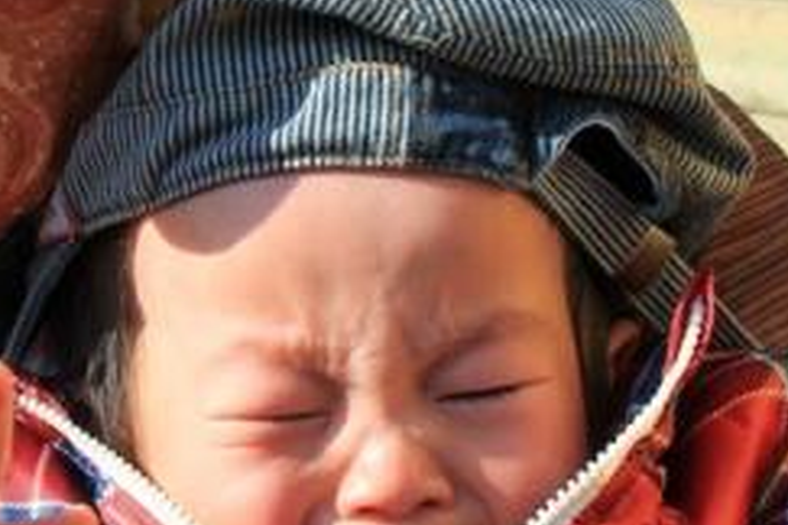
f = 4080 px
<question>How far off is the denim cap with ear flap at <403, 95> from whoever took this picture?</question>
<answer>roughly 1.20 m</answer>
